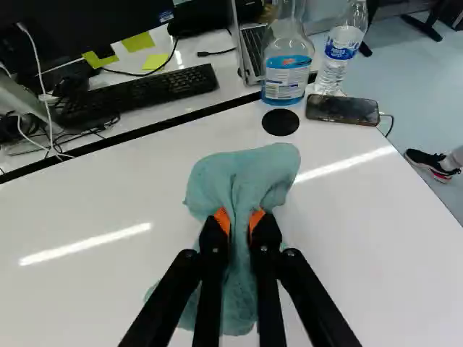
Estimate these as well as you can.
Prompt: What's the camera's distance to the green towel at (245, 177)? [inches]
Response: ~5.9 in

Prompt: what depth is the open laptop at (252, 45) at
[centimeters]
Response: ~54.7 cm

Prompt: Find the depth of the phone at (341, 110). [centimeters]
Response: ~40.9 cm

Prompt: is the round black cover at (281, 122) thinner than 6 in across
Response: Yes

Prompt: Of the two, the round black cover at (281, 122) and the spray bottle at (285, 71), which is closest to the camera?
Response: The spray bottle

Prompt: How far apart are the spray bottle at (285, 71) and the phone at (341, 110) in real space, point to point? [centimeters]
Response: ~16.5 cm

